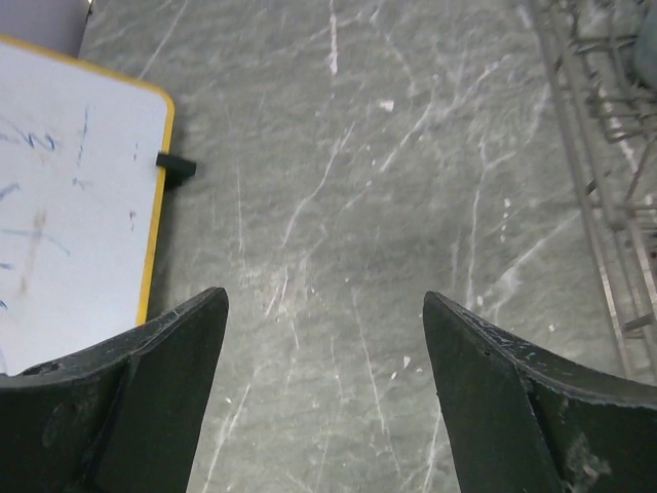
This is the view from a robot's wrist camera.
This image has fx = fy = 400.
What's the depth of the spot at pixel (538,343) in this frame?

0.267 m

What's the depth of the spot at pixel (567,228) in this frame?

0.296 m

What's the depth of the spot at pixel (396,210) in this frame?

0.319 m

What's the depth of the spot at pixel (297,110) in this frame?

0.370 m

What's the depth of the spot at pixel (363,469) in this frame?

0.252 m

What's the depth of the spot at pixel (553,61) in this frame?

0.356 m

